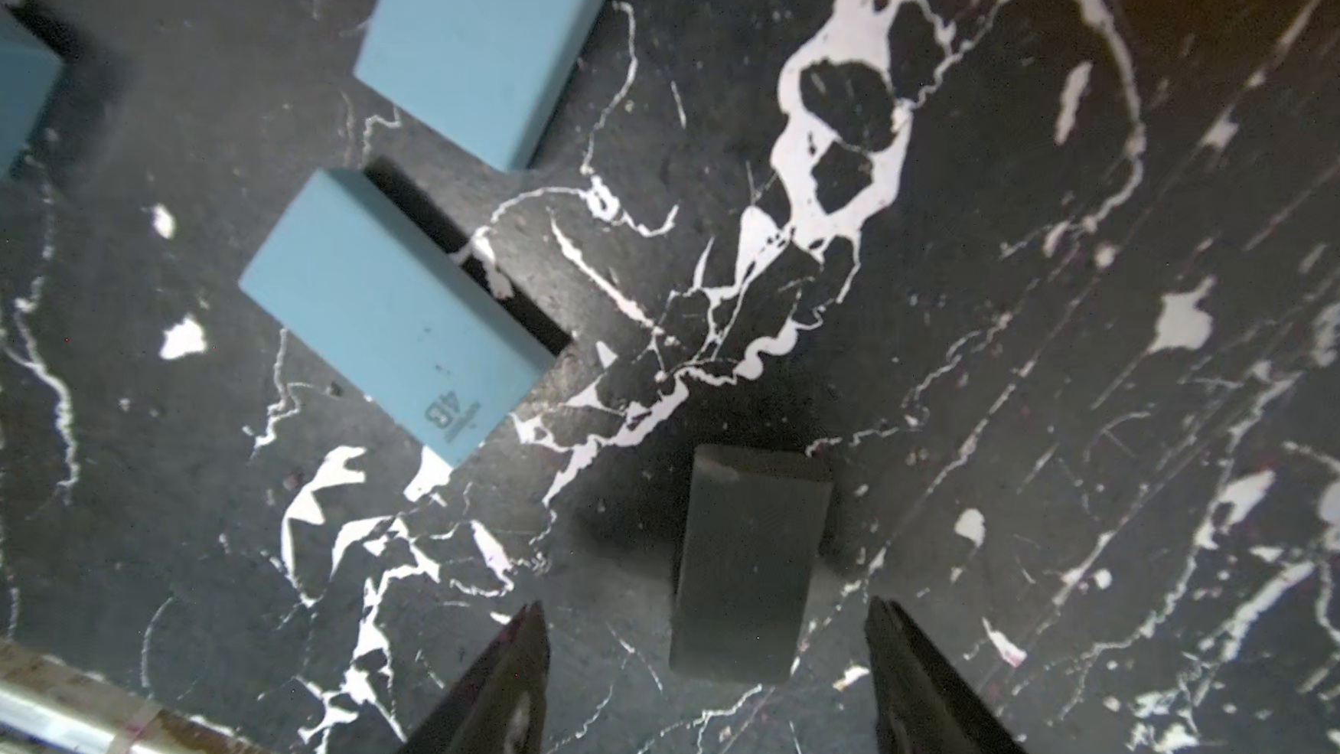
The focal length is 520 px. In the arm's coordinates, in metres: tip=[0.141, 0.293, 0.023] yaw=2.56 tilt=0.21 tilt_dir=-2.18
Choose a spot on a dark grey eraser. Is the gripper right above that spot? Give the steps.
Dark grey eraser: at (758, 494)
Spot straight below the gripper: (716, 612)
Error right in the picture ≈ 0.008 m
Error up in the picture ≈ 0.024 m
Picture right, in the arm's axes = (cos(yaw), sin(yaw)) = (cos(2.56), sin(2.56)) = (-0.836, 0.549)
Picture up, in the arm's axes = (-sin(yaw), cos(yaw)) = (-0.549, -0.836)
Move = error right × picture right + error up × picture up = 0.008 × (-0.836, 0.549) + 0.024 × (-0.549, -0.836) = (-0.020, -0.016) m
Target = tip + move = (0.141, 0.293) + (-0.020, -0.016) = (0.121, 0.277) m
Length of the move = √((-0.020)² + (-0.016)²) = 0.026 m
Lined up (within 0.02 m)? 0.026 ≥ 0.02, so no
